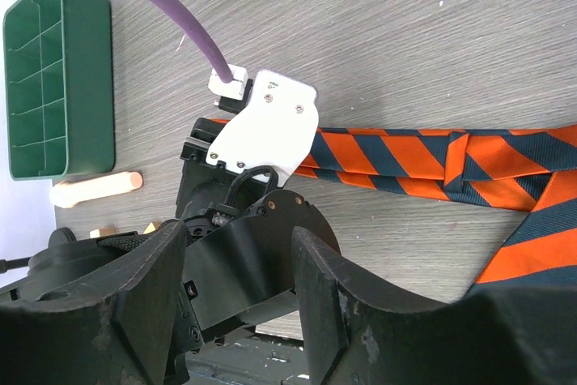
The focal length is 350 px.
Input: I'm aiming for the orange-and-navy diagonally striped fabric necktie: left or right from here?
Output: Right
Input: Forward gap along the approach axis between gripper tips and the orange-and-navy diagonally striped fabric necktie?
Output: 8.6 centimeters
